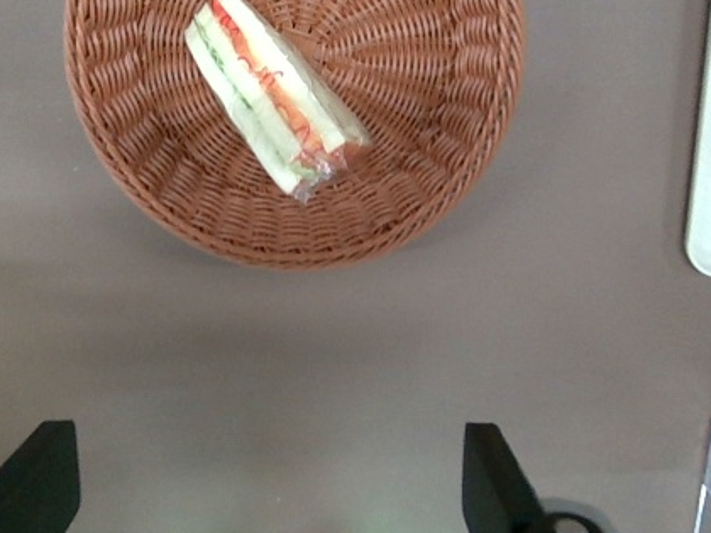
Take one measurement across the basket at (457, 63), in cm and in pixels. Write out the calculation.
Real size ~ 28.8 cm
Edges: (65, 38), (522, 38)
Size in pixels = 522 - 65 = 457 px
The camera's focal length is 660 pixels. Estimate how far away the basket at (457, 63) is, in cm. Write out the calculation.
Distance from the camera = focal length * real size / size in pixels = 660 * 28.8 / 457 = 41.6 cm
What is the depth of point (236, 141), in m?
0.479
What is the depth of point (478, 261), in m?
0.529
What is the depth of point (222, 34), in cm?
41.3
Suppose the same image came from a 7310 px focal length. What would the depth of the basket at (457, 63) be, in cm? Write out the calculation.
Distance from the camera = focal length * real size / size in pixels = 7310 * 28.8 / 457 = 460.7 cm
